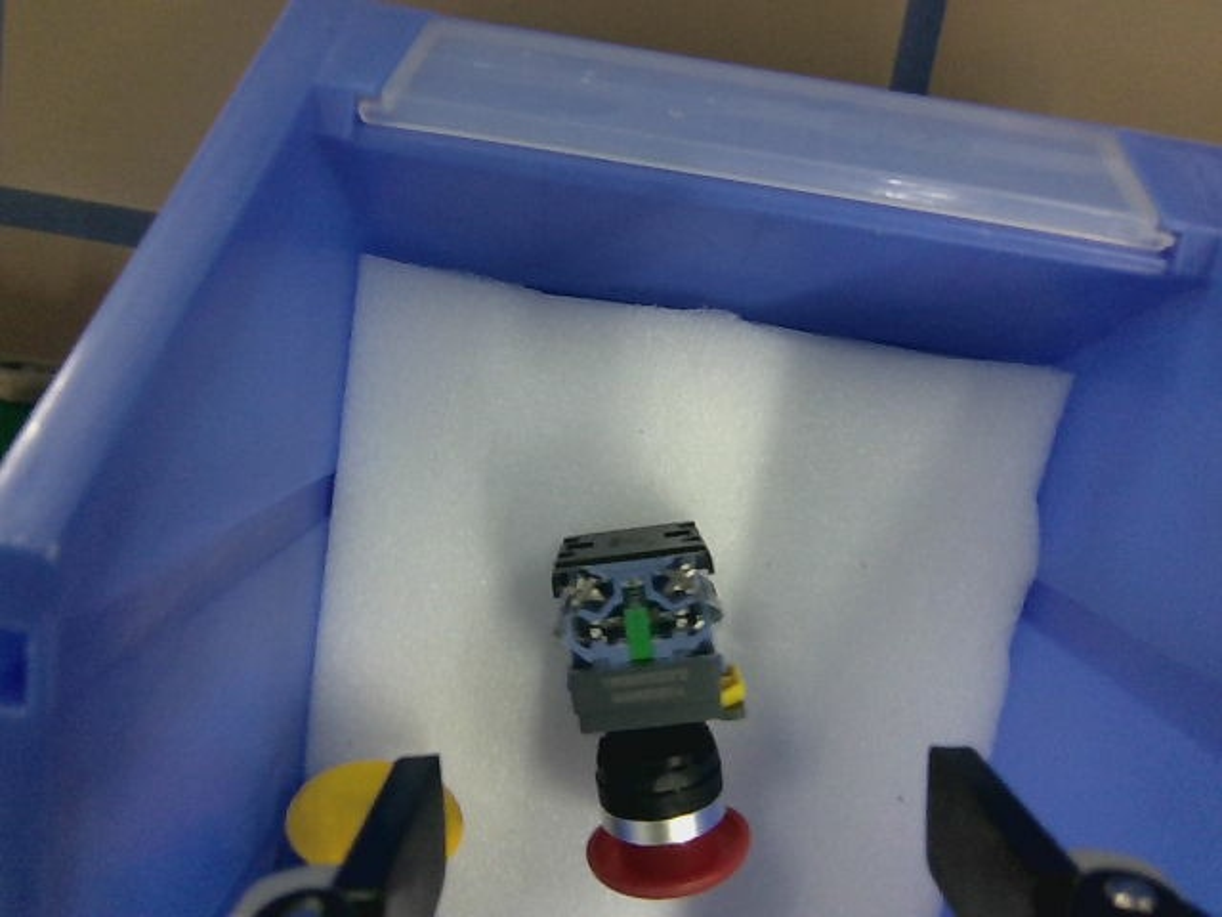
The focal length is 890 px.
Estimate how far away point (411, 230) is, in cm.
18.9
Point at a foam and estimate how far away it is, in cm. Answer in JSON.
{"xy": [802, 497], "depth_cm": 21.3}
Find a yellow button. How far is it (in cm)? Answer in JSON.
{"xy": [340, 809], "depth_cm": 19.3}
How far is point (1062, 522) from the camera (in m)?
0.21
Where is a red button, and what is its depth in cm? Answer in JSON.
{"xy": [648, 734], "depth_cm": 19.1}
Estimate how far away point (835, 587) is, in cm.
21.7
